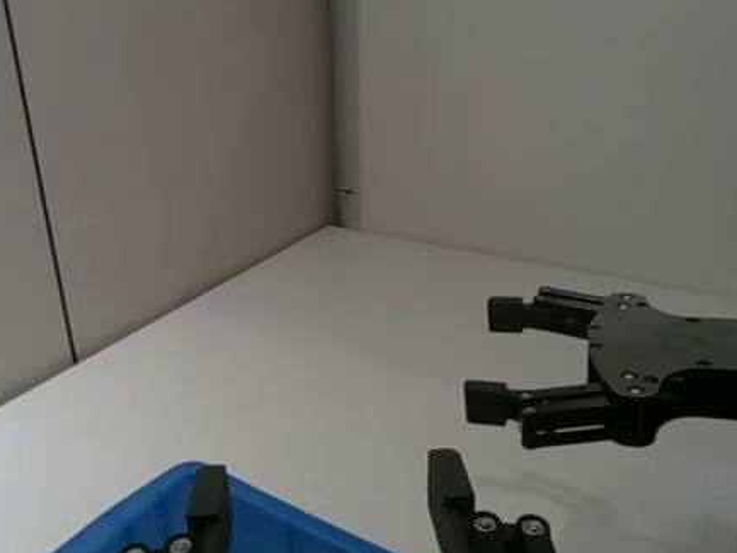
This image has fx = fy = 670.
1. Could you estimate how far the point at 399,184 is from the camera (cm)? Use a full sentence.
The point at 399,184 is at a depth of 85.1 centimetres.
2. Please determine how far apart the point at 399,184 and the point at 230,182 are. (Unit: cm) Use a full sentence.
From the point at 399,184 to the point at 230,182 it is 22.8 centimetres.
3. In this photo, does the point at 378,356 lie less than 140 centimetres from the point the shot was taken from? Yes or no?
yes
